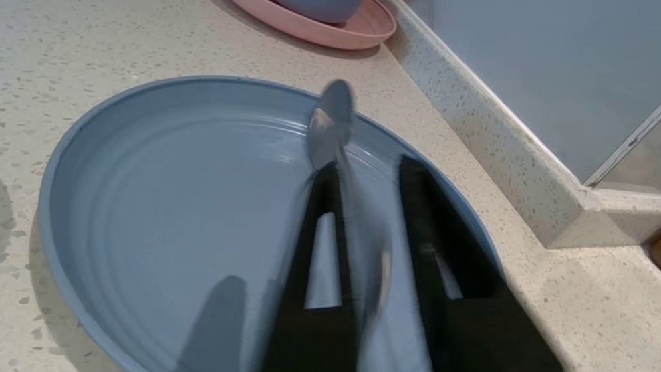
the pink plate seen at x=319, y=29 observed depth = 38.1 centimeters
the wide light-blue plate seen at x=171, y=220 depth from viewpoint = 19.2 centimeters
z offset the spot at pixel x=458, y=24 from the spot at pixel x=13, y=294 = 26.7 centimeters
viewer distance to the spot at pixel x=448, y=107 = 40.2 centimeters
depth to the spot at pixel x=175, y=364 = 14.6 centimeters
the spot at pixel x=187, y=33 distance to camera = 33.5 centimeters
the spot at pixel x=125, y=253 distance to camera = 17.0 centimeters
